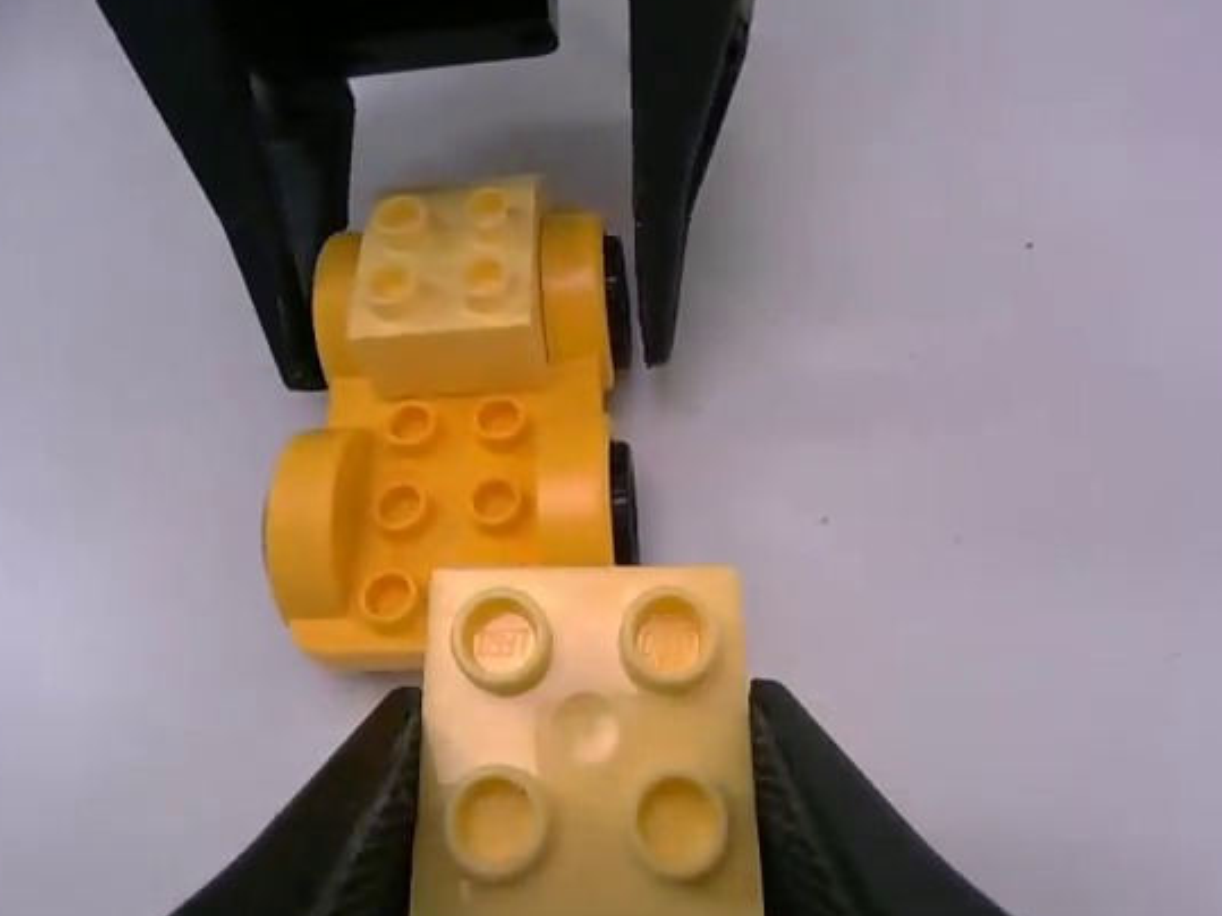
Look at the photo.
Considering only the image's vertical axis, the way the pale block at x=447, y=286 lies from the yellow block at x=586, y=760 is up.
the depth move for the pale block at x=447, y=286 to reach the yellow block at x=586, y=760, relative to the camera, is closer
